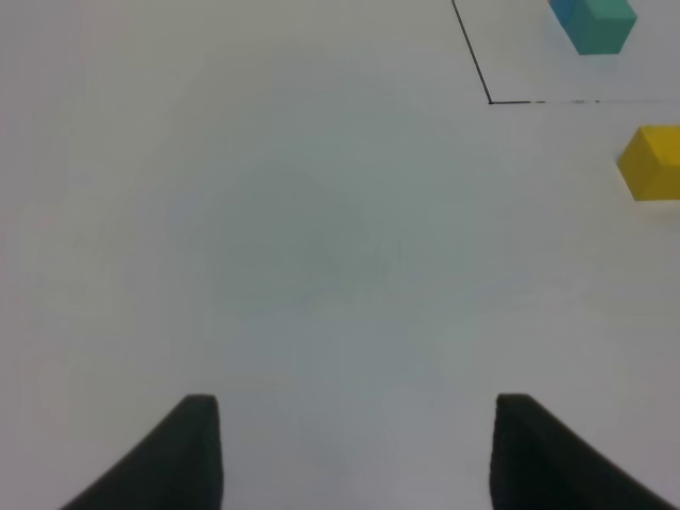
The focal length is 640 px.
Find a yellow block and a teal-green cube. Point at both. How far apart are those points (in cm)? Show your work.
Yellow block: pixel (650, 159), depth ≈ 47.1 cm
Teal-green cube: pixel (598, 29), depth ≈ 57.2 cm
Difference across the image ≈ 13.0 cm
Depth difference = 57.2 - 47.1 = 10.1 cm
Straight-line distance = √(difference across the image² + depth difference²) = √(13.0² + 10.1²) = 16.5 cm
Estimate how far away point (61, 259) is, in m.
0.42
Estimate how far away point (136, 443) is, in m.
0.34
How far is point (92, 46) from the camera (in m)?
0.56
